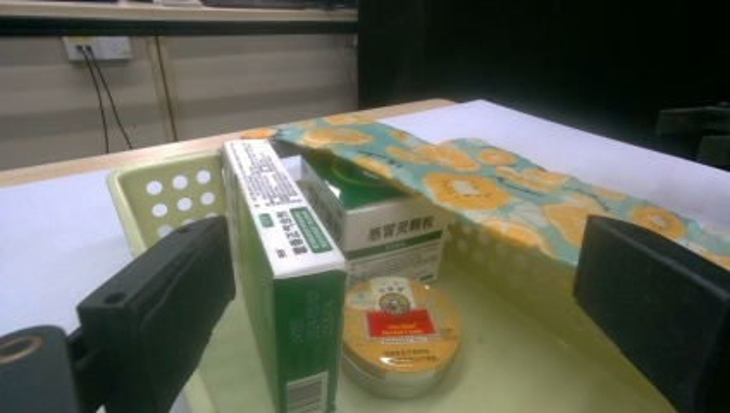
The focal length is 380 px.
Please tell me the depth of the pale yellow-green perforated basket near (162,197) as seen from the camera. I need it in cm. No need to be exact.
Estimated at 24 centimetres.
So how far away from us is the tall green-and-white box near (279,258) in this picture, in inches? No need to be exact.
I'd estimate 6 inches.
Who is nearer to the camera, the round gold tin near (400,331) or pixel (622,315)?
Pixel (622,315) is closer.
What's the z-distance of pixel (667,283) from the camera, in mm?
It's about 66 millimetres away.
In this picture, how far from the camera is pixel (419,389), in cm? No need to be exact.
Maybe 19 centimetres.
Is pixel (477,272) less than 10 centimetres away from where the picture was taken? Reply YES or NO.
NO.
